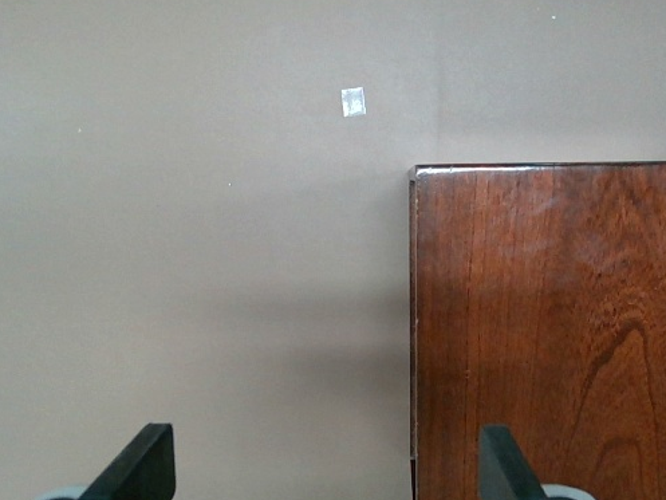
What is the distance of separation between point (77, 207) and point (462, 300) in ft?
1.530

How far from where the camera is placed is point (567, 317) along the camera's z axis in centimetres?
36.4

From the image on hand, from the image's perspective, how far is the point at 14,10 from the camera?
1.936 feet

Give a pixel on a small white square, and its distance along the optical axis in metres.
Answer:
(353, 101), 0.565 metres

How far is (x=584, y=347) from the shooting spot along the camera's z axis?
0.365m

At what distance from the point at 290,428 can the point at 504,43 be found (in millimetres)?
497

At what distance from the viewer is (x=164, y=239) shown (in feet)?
1.992

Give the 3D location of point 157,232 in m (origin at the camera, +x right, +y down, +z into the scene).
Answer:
(-0.201, -0.020, 0.607)

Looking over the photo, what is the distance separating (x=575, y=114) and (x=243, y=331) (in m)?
0.443

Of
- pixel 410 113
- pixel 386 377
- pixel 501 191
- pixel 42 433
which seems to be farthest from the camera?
pixel 42 433

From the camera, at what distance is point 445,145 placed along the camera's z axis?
562 mm

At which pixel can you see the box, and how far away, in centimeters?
(599,347), 36.4 centimeters

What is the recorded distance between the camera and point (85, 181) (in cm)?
60.8

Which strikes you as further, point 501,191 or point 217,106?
point 217,106

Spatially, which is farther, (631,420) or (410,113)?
(410,113)

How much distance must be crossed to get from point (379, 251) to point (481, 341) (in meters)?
0.227

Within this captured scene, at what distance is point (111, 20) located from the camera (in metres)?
0.580

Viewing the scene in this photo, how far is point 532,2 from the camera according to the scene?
531 mm

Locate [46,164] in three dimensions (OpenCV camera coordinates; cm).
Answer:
(-32.9, -9.9, 61.0)
